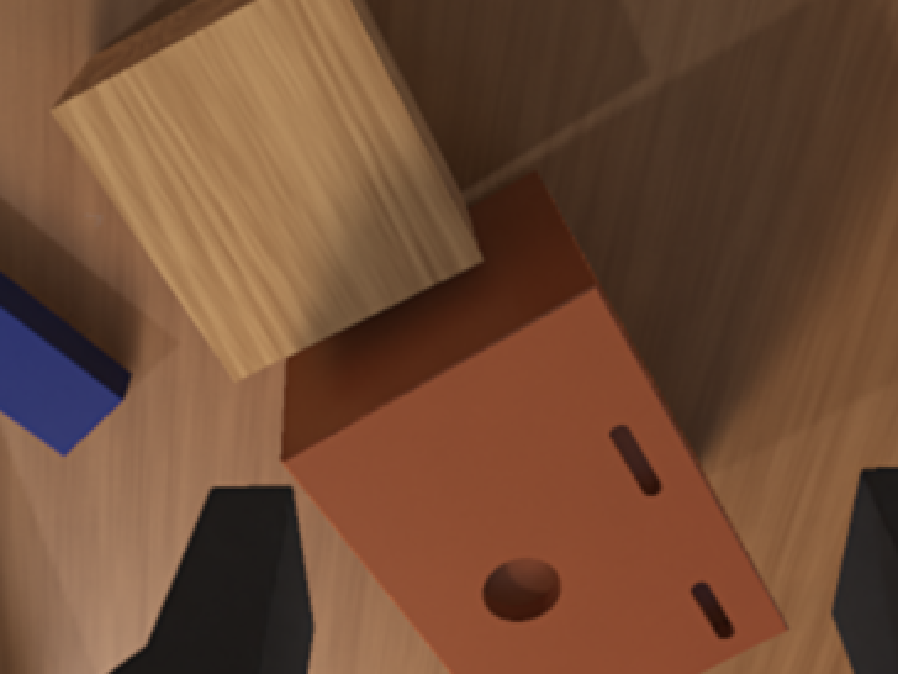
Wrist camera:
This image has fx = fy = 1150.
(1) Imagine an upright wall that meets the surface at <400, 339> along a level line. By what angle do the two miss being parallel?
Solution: 0°.
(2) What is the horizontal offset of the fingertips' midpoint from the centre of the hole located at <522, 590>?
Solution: 8 centimetres.
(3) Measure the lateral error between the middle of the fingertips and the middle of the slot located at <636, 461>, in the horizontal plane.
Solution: 6 centimetres.
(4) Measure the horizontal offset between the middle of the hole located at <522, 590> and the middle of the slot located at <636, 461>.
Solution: 4 centimetres.
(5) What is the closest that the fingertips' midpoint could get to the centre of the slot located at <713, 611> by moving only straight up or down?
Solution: 10 centimetres.
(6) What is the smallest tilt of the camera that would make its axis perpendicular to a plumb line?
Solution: 63°.
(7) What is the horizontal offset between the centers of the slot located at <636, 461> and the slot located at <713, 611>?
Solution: 5 centimetres.
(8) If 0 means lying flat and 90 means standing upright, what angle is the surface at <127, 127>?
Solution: 0°.
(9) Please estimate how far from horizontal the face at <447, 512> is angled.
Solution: 0°.
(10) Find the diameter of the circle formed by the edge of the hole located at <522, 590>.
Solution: 2 centimetres.
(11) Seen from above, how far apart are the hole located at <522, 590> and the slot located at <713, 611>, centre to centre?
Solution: 4 centimetres.
